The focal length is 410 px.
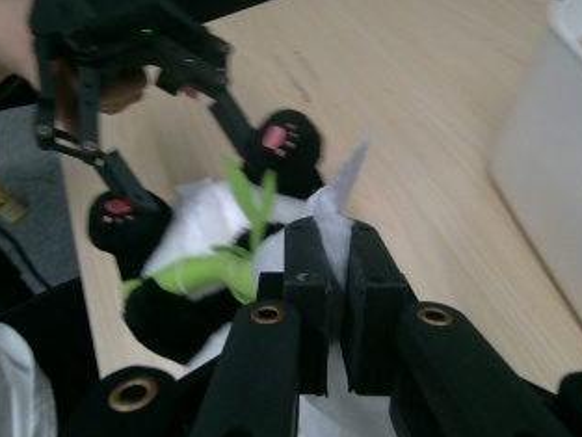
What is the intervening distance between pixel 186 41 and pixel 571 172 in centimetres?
25.3

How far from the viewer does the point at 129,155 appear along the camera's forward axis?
16.08 inches

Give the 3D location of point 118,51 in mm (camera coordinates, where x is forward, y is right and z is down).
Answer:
(225, -97, -94)

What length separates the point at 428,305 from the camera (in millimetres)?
71

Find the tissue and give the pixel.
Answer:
[337,214]

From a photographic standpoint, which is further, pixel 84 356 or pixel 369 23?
pixel 369 23

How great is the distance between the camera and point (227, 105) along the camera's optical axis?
0.837 ft

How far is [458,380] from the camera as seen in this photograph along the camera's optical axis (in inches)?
2.10

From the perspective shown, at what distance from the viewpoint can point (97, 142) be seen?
216 mm

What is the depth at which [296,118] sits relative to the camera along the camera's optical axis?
0.765ft

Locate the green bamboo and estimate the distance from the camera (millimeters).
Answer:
(251, 207), 234 millimeters

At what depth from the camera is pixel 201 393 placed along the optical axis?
0.062 m

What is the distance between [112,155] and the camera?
216 mm

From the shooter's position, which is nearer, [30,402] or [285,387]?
[285,387]

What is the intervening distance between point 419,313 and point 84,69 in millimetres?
221

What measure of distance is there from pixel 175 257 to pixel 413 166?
9.38 inches

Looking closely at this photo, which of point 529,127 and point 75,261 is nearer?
point 529,127

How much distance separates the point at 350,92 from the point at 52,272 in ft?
3.355

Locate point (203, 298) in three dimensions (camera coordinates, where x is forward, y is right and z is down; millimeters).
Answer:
(226, -49, 45)
